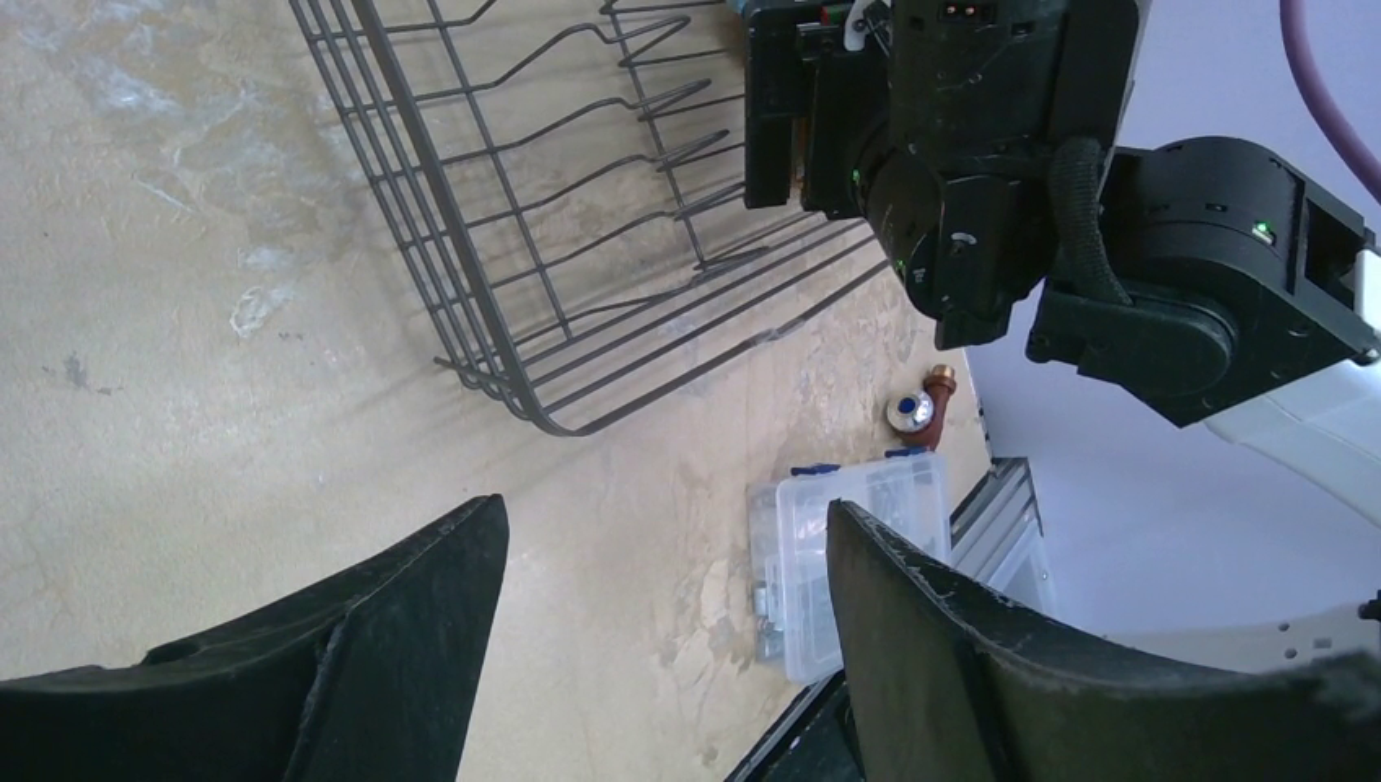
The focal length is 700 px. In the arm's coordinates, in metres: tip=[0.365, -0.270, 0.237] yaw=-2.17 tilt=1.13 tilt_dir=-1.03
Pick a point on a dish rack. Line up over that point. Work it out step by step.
Dish rack: at (591, 300)
Spot straight below the gripper: (349, 493)
Gap right in the picture ≈ 0.124 m
Gap up in the picture ≈ 0.109 m
Picture right, in the arm's axes = (cos(yaw), sin(yaw)) = (cos(-2.17), sin(-2.17)) = (-0.564, -0.826)
Picture up, in the arm's axes = (-sin(yaw), cos(yaw)) = (0.826, -0.564)
Move = gap right * picture right + gap up * picture up = 0.124 * (-0.564, -0.826) + 0.109 * (0.826, -0.564) = (0.020, -0.164) m
Goal = tip + move = (0.365, -0.270) + (0.020, -0.164) = (0.385, -0.434) m
Length of the move = sqrt(0.020^2 + (-0.164)^2) = 0.165 m
Already lined up (within 0.02 m)? 0.165 >= 0.02, so no
